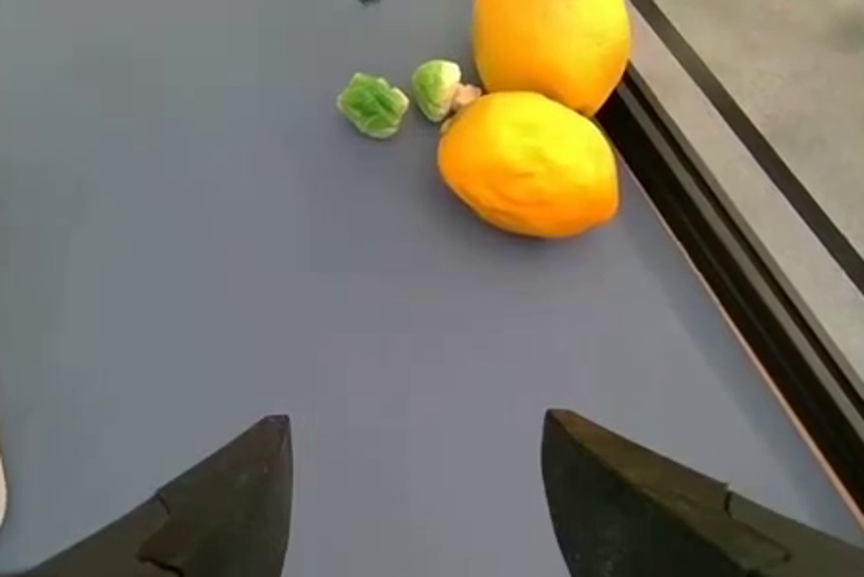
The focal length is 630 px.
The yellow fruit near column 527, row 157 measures 7.1 centimetres across.
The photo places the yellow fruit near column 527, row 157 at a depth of 24.5 centimetres.
